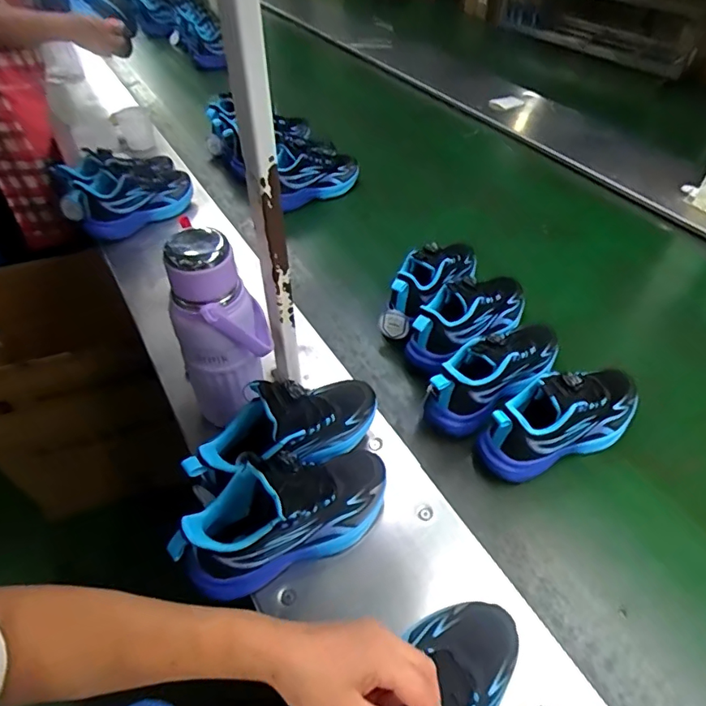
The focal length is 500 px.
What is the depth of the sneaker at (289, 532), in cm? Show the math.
Opposite edges: (174, 560), (383, 462)
True size across the line of sight ~ 23.3 cm
Size in the image = sqrt((383 - 174)**2 + (560 - 462)**2) = 231 px
Depth = focal length * true size / size in the image = 500 * 23.3 / 231 = 50.4 cm
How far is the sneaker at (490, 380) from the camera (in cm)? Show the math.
Opposite edges: (427, 424), (547, 325)
True size across the line of sight ~ 21.1 cm
Size in the image = sqrt((547 - 427)**2 + (424 - 325)**2) = 156 px
Depth = focal length * true size / size in the image = 500 * 21.1 / 156 = 67.6 cm
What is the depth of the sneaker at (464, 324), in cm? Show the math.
Opposite edges: (404, 354), (521, 285)
True size across the line of sight ~ 19.9 cm
Size in the image = sqrt((521 - 404)**2 + (354 - 285)**2) = 136 px
Depth = focal length * true size / size in the image = 500 * 19.9 / 136 = 73.2 cm
